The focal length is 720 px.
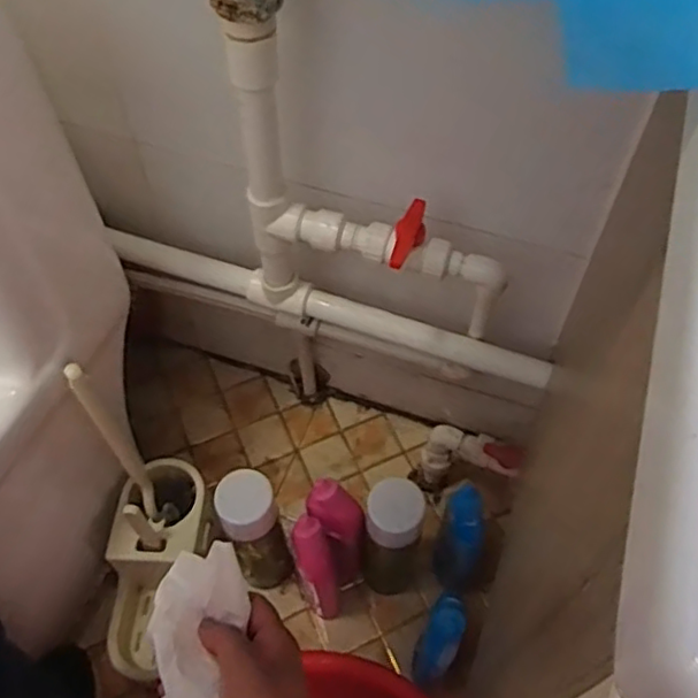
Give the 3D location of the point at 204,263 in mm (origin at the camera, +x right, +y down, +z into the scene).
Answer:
(-166, -98, 822)

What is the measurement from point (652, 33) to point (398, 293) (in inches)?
22.96

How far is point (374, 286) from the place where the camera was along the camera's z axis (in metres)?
0.813

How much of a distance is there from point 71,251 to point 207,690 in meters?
0.416

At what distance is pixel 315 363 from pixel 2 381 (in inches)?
18.38

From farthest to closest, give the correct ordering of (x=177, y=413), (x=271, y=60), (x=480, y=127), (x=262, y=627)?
(x=177, y=413)
(x=480, y=127)
(x=271, y=60)
(x=262, y=627)

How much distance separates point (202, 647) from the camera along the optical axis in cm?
46.7

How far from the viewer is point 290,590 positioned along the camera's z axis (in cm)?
95.1

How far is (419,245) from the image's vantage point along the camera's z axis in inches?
26.76

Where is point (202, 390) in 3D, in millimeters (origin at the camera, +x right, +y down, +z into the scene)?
(-224, 63, 1109)

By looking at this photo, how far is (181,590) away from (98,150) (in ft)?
1.771

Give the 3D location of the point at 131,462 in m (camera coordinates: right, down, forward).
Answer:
(-0.246, 0.129, 0.825)

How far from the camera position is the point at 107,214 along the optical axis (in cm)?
87.7

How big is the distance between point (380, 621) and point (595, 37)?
830 millimetres

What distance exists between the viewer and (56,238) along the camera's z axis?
65.6 cm

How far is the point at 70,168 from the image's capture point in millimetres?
643

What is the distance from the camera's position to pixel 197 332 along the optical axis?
1125mm

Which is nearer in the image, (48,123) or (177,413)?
(48,123)

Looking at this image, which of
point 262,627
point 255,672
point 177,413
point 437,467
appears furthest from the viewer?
point 177,413

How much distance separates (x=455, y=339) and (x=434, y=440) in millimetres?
184

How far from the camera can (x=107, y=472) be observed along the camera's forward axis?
894 millimetres

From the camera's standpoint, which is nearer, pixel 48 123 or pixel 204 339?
pixel 48 123

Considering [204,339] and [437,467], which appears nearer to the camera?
[437,467]
